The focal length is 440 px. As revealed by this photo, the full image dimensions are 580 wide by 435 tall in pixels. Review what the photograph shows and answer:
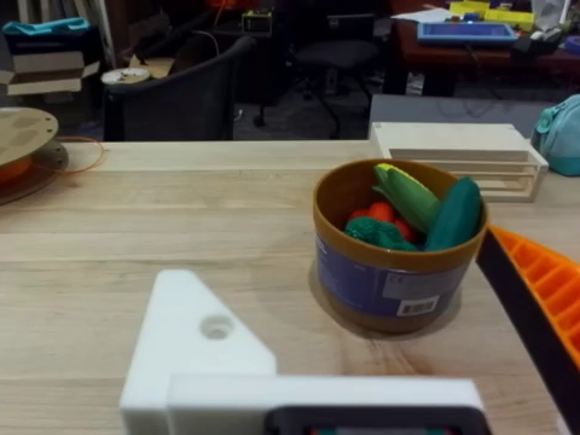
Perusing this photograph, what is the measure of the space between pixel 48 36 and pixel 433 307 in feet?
9.510

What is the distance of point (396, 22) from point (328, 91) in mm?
1240

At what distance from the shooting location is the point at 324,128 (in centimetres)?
264.7

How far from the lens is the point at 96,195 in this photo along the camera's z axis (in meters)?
0.534

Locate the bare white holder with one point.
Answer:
[198, 351]

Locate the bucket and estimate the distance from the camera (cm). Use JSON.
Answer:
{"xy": [398, 260], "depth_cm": 30.4}

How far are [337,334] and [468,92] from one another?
1.418 m

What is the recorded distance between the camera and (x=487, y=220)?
334mm

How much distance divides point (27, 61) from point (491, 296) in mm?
2992

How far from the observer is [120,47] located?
9.226 feet

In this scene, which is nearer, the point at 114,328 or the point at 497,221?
the point at 114,328

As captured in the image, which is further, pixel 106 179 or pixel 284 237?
pixel 106 179

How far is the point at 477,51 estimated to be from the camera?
138.7 centimetres

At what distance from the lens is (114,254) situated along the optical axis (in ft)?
1.454

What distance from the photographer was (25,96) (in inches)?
100.34

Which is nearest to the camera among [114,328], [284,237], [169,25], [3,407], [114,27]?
[3,407]

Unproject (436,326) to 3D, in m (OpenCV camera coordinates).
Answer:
(0.124, 0.092, 0.376)

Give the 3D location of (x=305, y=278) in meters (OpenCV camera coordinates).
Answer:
(0.014, 0.058, 0.421)

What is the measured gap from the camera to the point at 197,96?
1.043 m
